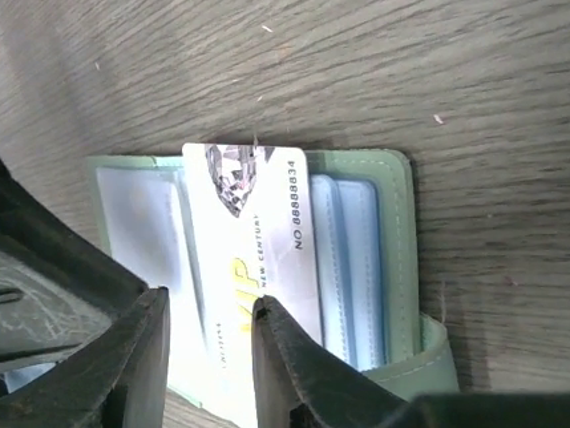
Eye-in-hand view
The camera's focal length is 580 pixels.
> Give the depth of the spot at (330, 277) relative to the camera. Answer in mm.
157 mm
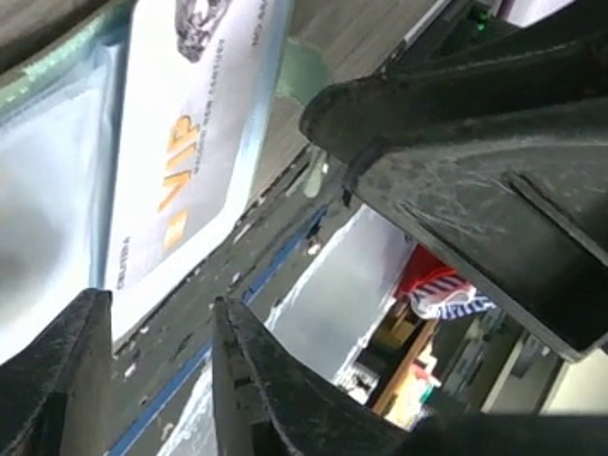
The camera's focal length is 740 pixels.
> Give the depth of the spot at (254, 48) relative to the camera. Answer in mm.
182 mm
